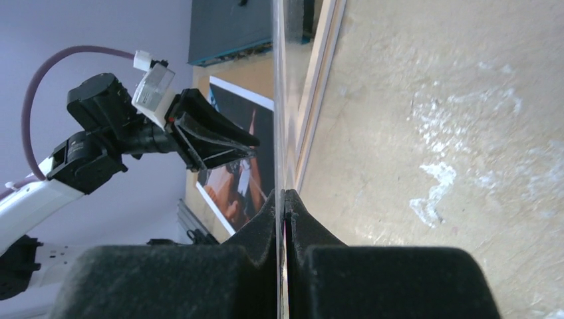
Check: point (490, 245) nearer than 540 millimeters to camera?
Yes

How far into the scene is point (502, 214), counting from the camera? (in mm) Leave out the unit.
222

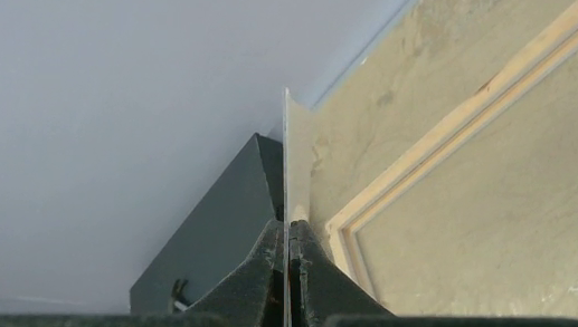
Check: point (220, 119) nearer than 430 millimeters to camera?
No

How far into the scene is point (240, 104), counting from the camera? (in mm) Leave out the unit.
610

